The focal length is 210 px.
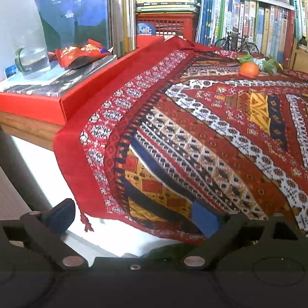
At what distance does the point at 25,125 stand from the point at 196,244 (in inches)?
16.06

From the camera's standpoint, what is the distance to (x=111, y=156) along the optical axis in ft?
0.888

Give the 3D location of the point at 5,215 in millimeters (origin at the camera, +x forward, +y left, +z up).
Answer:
(463, 421, -180)

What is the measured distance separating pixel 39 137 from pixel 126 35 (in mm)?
482

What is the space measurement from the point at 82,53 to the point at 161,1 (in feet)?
1.338

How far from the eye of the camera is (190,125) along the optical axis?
31.2cm

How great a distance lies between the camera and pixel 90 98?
0.348 meters

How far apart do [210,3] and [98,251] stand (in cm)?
104.2

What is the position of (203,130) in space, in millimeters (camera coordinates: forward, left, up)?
(302, -74, 34)

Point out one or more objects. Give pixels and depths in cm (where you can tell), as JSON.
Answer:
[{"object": "red snack wrapper", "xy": [81, 56], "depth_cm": 40.1}, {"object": "glass mug", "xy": [32, 62]}, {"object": "red box", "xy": [31, 105], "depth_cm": 32.1}, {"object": "patterned cloth", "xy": [234, 142], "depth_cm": 28.3}]

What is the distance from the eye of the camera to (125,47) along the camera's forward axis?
25.27 inches

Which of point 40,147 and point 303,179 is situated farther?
point 40,147

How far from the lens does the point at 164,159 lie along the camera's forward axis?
261mm

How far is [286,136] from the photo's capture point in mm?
298

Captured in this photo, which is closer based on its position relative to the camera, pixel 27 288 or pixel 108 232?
pixel 27 288

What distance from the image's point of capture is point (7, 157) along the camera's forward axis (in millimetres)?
502

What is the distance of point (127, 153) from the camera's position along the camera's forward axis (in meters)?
0.268

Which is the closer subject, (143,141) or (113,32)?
(143,141)
